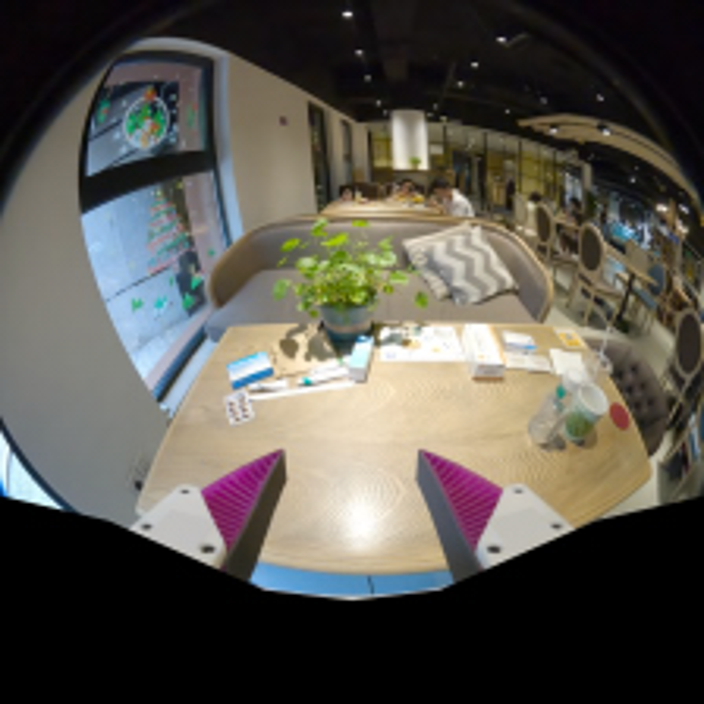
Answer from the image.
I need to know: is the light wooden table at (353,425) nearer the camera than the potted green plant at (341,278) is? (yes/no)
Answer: yes
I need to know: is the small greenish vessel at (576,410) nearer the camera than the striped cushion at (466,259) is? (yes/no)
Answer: yes
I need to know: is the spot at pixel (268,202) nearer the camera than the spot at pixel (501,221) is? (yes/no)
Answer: yes
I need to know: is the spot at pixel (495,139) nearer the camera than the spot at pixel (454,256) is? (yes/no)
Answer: no
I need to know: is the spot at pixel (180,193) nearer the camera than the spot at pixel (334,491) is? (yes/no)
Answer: no
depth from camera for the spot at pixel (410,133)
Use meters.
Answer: 3.71m
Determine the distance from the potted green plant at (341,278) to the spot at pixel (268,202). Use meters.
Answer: 1.91m
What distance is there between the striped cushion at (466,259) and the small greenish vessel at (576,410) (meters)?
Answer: 1.06m
